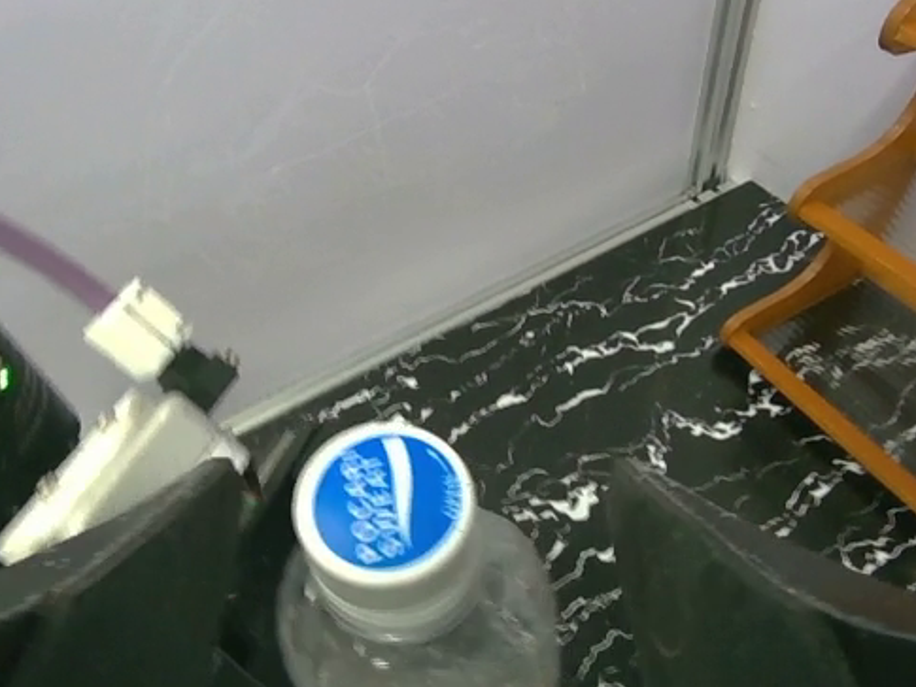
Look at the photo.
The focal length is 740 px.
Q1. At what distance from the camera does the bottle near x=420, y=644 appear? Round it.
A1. 0.13 m

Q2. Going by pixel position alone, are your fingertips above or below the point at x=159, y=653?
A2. above

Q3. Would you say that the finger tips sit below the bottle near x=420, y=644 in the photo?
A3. no

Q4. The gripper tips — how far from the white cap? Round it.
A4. 0.03 m

